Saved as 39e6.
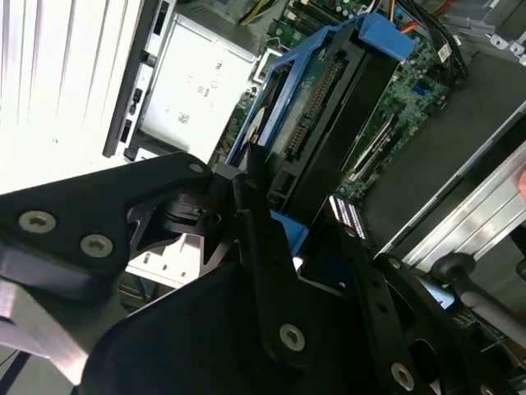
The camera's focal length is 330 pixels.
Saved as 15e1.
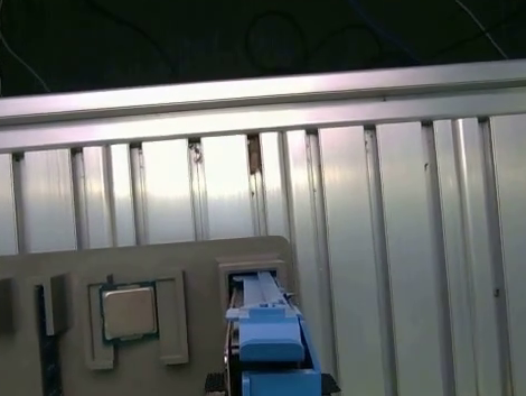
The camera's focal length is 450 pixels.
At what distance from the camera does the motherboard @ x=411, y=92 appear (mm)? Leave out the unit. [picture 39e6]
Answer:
436
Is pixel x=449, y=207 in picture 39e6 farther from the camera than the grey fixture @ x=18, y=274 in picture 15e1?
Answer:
yes
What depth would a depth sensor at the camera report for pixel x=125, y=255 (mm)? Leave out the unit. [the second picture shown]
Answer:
285
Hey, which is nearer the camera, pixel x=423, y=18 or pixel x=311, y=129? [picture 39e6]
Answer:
pixel x=311, y=129
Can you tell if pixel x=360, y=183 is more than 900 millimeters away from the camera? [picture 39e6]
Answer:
no
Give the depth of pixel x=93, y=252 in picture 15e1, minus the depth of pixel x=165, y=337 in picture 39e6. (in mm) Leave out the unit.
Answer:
223
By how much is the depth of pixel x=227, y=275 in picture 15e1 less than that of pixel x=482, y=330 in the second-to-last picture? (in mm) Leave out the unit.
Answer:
1631
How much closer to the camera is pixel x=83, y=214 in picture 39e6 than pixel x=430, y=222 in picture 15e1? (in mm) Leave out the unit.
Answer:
238
